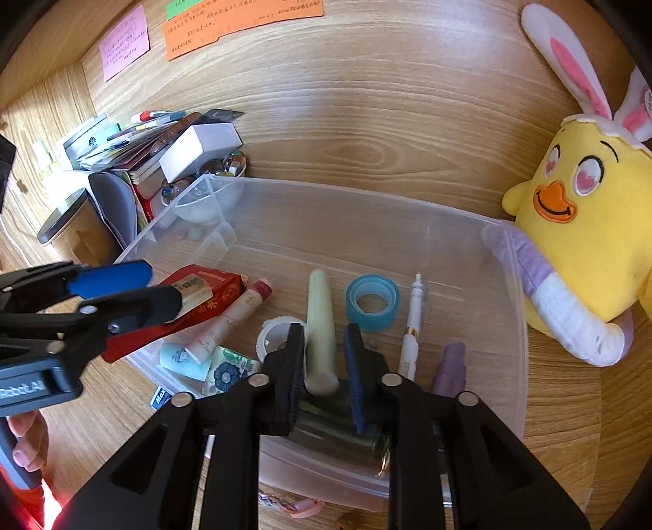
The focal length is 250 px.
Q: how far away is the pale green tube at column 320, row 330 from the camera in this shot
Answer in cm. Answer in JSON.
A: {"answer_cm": 12.7}
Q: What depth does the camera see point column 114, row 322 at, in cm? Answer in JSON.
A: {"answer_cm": 7.5}
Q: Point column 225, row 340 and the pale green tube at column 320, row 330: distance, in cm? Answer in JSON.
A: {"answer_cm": 7.5}
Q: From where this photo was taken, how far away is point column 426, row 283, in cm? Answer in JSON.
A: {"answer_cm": 19.5}
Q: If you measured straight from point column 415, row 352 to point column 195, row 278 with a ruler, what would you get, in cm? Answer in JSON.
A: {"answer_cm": 15.2}
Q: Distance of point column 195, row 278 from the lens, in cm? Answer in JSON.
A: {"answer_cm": 15.2}
